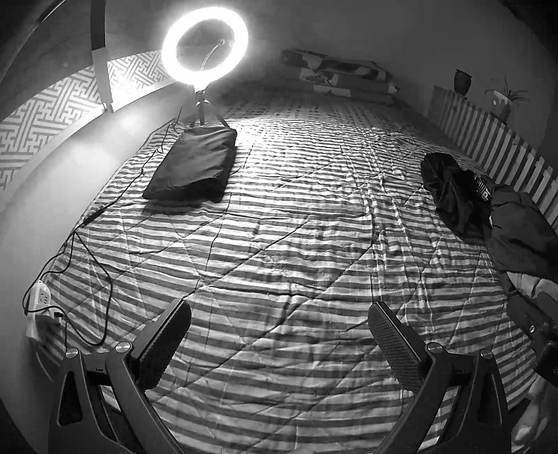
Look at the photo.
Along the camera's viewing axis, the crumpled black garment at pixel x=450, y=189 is 471 millimeters out.
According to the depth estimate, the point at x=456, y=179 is 481 millimeters from the camera.
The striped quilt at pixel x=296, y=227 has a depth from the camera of 395 millimeters.
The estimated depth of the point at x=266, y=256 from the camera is 353 millimeters.
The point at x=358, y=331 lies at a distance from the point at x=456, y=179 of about 576 millimeters.
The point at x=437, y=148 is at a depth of 703 millimeters.
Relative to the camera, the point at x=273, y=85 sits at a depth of 1260 millimeters.
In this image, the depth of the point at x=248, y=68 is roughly 1199 millimeters.
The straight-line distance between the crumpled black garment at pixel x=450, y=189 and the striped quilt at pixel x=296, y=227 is 487 millimeters.
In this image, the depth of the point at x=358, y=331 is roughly 266 millimeters.
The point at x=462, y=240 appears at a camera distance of 363 millimeters.
